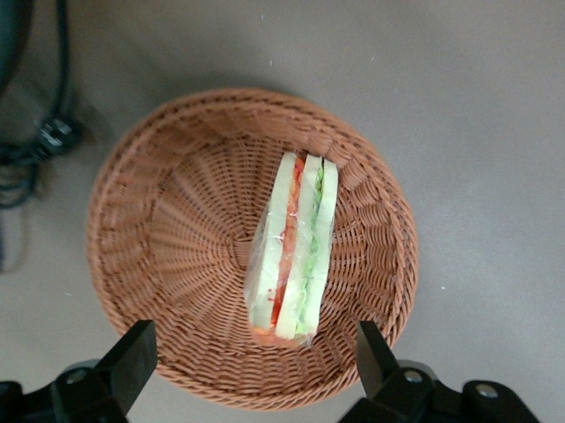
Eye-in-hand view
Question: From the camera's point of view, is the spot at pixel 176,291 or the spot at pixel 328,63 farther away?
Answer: the spot at pixel 176,291

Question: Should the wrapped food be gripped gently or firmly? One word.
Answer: Gently

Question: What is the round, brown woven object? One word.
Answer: Basket

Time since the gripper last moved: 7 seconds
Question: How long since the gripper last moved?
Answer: The gripper last moved 7 seconds ago.

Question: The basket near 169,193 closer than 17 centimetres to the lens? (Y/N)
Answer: N

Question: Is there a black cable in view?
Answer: Yes, a black cable is visible at the upper left.

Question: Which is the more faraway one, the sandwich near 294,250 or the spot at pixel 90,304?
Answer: the spot at pixel 90,304

